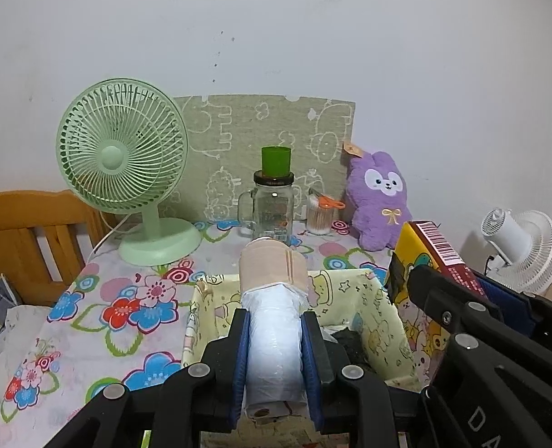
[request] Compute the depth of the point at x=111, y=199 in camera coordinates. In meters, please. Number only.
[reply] 0.372
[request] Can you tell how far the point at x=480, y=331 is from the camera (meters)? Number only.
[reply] 0.063
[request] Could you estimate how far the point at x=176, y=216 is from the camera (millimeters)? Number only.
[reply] 627
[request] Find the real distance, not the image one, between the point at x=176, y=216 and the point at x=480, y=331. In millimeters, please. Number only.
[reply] 638
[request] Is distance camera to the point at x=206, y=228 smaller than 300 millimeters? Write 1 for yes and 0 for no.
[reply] 0
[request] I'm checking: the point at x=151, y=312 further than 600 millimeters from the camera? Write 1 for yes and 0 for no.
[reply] 0
